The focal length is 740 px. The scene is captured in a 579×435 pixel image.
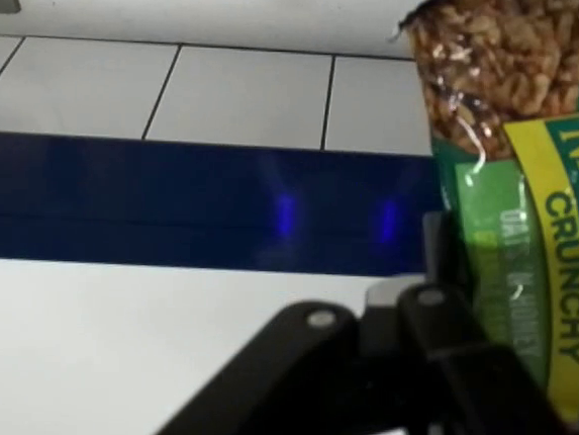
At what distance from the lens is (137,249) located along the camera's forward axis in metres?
0.301

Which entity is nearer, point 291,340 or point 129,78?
point 291,340

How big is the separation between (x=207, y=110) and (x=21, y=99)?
218 mm

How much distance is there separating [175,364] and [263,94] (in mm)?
613

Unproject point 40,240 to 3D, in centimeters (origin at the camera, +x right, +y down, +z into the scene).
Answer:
(-9.5, 0.8, 30.7)

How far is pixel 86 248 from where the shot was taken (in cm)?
30.2

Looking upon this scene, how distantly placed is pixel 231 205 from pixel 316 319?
0.197 metres

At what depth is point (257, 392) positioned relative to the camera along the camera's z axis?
0.103 meters

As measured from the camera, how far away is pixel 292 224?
0.308 m

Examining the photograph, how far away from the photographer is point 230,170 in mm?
330

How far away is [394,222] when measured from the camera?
306 millimetres

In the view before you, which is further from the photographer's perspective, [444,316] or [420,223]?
[420,223]

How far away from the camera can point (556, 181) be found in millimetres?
139

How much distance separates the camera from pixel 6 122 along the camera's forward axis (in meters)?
0.897

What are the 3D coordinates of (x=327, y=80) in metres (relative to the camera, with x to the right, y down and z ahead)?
(0.049, -0.174, 0.930)

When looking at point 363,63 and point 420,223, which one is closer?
point 420,223

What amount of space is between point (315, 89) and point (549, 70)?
0.792 meters

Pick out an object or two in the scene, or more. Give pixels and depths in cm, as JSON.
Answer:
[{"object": "green packet", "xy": [533, 75], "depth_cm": 13.7}]
